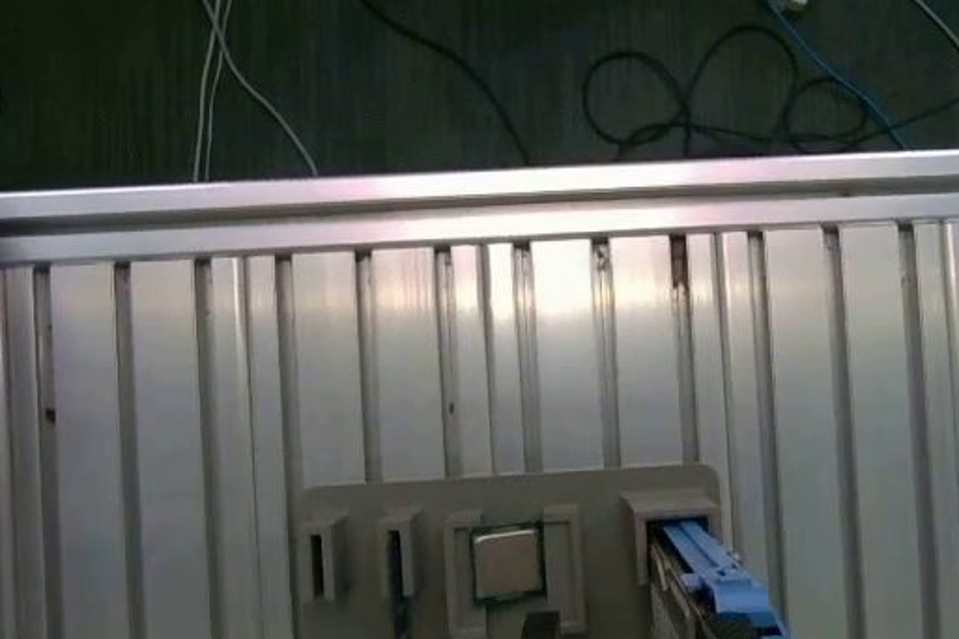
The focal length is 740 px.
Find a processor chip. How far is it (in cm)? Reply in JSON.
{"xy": [500, 561], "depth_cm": 35.3}
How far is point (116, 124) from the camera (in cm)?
119.7
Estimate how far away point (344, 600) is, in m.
0.359
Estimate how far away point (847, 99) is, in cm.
124.4
